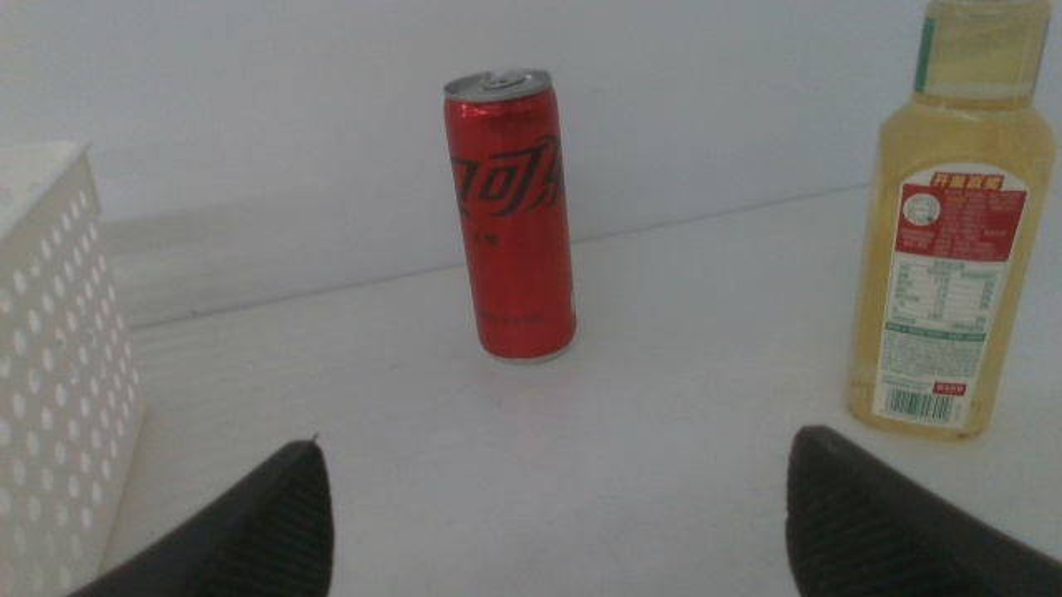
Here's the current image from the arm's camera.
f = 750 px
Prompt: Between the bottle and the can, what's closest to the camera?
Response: The bottle.

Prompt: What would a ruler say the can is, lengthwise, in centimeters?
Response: 14.9 cm.

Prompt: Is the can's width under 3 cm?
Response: No.

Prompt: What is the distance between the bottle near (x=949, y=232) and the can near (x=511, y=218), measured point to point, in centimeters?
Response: 18.6 cm.

